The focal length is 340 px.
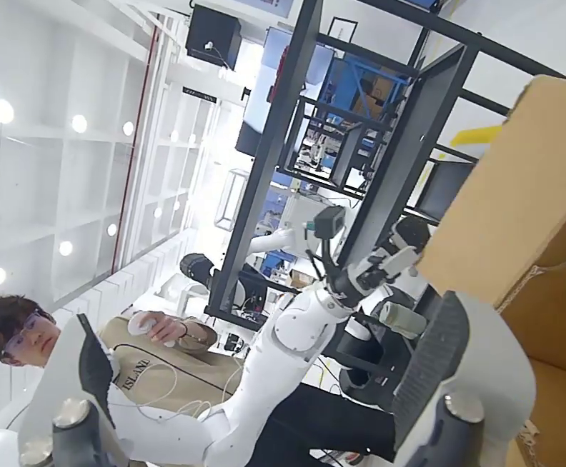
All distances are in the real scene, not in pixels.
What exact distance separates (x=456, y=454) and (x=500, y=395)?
0.065 feet

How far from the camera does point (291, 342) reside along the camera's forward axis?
0.566 m

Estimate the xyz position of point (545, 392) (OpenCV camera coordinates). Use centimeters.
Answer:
(23.0, 13.9, 28.5)

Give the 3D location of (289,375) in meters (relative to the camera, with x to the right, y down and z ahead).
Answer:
(0.007, 0.253, 0.583)

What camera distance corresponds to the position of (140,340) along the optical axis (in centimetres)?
100.7

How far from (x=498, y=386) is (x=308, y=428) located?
37.87 inches

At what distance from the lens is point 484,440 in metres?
0.072

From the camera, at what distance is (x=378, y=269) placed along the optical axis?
503mm

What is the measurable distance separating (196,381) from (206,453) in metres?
0.308

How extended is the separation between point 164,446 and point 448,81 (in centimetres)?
93.1

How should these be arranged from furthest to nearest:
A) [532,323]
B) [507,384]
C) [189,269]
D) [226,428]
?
[189,269] > [226,428] > [532,323] > [507,384]

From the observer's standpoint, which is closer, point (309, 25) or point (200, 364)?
point (309, 25)

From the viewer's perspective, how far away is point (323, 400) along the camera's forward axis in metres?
0.963

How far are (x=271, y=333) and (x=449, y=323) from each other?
521 millimetres

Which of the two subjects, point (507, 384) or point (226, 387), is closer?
point (507, 384)

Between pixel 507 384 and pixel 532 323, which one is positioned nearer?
pixel 507 384

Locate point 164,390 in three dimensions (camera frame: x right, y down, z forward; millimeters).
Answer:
(-327, 430, 885)

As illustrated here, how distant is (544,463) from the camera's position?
0.716 feet

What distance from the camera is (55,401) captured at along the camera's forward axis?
0.080 metres

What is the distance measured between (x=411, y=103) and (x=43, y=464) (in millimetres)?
1083

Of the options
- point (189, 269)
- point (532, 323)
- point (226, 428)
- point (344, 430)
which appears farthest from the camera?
point (189, 269)

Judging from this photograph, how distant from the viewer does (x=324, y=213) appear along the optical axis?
0.528 meters

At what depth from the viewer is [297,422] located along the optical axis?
2.939ft
